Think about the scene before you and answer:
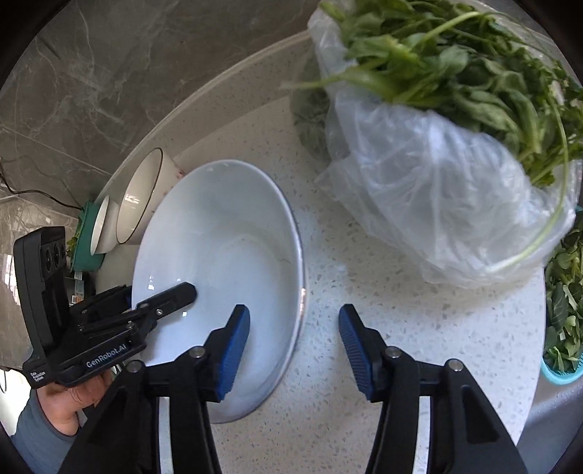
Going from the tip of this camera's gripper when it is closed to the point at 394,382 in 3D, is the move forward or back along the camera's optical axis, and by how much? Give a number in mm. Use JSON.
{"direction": "back", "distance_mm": 71}

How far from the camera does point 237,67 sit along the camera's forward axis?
0.592ft

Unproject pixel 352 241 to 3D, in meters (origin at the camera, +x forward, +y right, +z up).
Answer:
(0.157, 0.043, 0.008)

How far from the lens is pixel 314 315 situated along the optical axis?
155mm

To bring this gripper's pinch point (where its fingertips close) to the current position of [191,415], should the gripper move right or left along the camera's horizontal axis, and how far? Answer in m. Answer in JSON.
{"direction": "left", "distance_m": 0.029}

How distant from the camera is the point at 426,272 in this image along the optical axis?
12.1 centimetres

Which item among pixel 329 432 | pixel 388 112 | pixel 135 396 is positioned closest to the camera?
pixel 135 396

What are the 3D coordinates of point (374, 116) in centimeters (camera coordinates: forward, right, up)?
(8.9, 3.9, 6.5)

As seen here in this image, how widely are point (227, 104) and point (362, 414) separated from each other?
33.4cm

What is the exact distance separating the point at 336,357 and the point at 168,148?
35.3cm

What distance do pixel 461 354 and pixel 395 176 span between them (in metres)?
0.121

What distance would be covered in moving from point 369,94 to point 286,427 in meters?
0.231

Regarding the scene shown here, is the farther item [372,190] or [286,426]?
[286,426]

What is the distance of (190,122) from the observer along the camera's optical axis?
24.3 cm

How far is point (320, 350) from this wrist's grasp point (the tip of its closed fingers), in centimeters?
4.3

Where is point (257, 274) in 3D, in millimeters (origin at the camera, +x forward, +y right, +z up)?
(174, -27, -17)

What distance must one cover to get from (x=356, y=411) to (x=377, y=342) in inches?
3.29

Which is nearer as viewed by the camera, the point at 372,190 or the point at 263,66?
the point at 372,190

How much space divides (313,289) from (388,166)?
3.93 inches

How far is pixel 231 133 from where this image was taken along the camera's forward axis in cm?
25.7

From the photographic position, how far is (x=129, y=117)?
0.217 meters

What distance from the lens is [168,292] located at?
6.76 inches

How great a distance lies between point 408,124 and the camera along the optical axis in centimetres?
7.8

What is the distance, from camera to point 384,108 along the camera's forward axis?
0.280 ft

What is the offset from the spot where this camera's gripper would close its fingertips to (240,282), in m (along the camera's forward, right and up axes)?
(0.051, -0.043, 0.012)

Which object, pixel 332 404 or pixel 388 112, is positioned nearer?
pixel 388 112

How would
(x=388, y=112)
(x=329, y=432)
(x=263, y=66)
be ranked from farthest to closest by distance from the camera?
(x=263, y=66) > (x=329, y=432) > (x=388, y=112)
